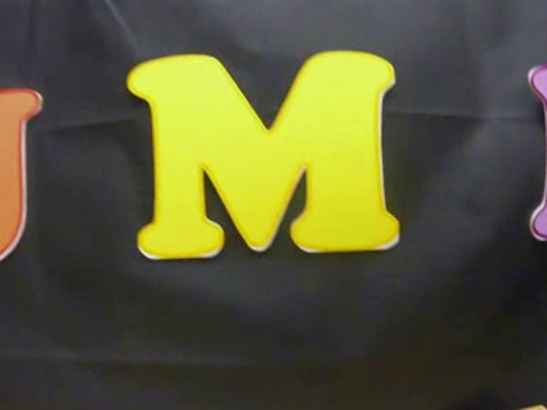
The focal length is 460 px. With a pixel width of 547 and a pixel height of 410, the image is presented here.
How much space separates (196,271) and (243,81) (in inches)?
10.75

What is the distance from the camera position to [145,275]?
53.8cm

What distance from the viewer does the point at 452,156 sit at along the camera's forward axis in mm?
561

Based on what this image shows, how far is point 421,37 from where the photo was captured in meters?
0.554

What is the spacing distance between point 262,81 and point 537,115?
0.401 meters

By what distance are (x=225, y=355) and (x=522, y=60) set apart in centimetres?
64.2

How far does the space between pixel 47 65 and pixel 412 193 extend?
511 millimetres

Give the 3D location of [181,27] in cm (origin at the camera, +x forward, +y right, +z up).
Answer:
(52.7, -11.3, 26.1)

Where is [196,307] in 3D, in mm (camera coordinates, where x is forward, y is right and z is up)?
(544, -96, -145)

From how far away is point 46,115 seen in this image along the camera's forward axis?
0.522 metres

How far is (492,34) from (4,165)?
707 mm

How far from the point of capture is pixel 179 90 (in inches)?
20.84

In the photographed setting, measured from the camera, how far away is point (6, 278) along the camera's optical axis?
0.524 m

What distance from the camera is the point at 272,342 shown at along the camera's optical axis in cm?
55.4

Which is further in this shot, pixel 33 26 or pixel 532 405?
pixel 532 405

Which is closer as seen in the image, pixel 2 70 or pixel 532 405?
pixel 2 70

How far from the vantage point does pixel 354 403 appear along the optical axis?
576 mm

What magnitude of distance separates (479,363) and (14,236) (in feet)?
2.286

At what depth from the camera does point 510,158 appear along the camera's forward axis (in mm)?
568

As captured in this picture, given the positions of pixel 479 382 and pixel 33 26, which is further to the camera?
pixel 479 382

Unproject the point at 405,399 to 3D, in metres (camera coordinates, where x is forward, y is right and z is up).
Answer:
(0.583, 0.200, -0.317)
